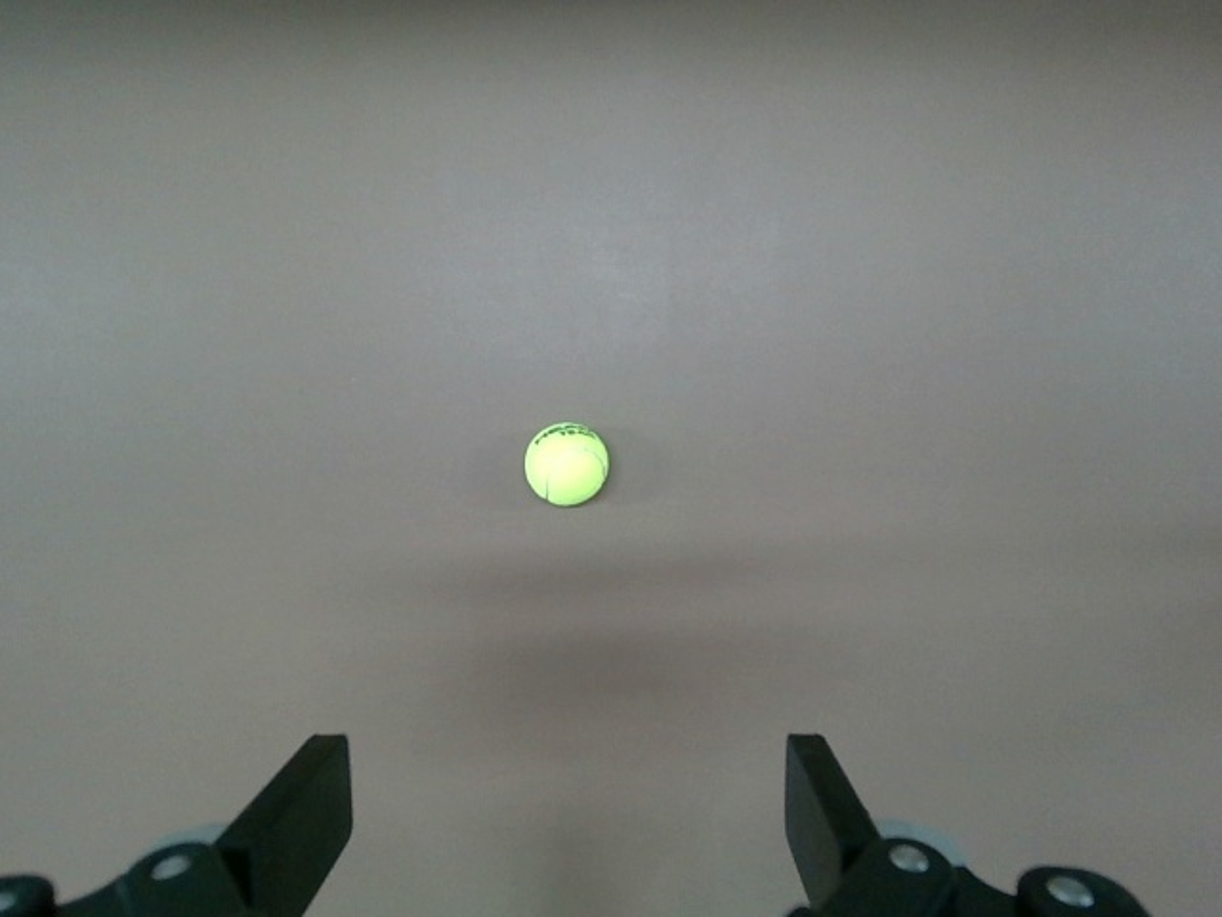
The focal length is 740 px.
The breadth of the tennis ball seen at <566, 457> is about 6.5 centimeters.
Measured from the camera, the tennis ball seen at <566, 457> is 57.2 centimeters away.
